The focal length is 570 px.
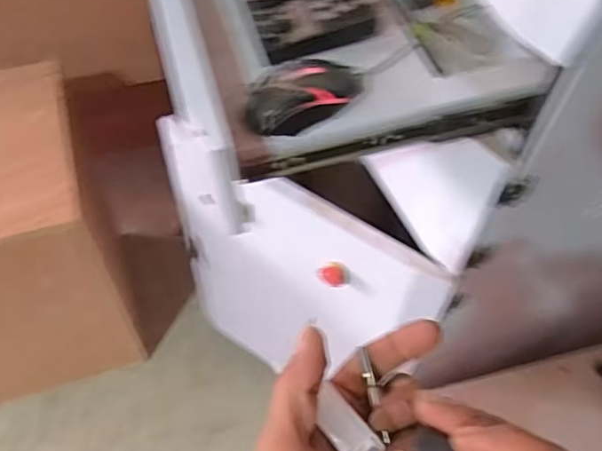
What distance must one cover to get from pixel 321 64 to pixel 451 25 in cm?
16.5

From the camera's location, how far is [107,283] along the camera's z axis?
1158mm

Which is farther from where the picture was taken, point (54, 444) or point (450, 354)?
point (54, 444)

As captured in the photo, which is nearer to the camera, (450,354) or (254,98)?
(254,98)

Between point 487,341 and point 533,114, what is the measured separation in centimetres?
58.8

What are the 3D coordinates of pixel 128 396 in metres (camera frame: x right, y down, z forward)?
(-0.438, 0.433, 1.458)

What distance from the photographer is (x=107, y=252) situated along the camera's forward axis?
149.3cm

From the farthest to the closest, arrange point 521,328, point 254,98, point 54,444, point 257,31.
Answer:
point 54,444
point 521,328
point 257,31
point 254,98

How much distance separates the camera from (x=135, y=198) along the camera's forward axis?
1829 mm

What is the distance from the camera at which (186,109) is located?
1.520 feet

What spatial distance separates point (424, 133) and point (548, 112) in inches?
4.38

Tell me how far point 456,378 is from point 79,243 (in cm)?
74.1

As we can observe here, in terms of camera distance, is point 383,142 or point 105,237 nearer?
point 383,142

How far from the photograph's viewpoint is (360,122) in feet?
1.72

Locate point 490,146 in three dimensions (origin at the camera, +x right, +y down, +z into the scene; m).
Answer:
(0.199, -0.083, 0.601)

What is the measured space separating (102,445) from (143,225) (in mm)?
704

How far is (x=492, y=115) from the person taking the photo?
0.55m

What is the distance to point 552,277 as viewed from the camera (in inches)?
36.22

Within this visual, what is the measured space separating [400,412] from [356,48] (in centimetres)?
38.0

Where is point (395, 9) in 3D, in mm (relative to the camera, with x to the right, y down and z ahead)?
(102, -234, 616)

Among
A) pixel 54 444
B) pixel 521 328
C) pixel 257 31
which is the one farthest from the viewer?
pixel 54 444

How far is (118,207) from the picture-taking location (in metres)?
1.81

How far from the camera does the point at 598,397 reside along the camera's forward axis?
3.334ft
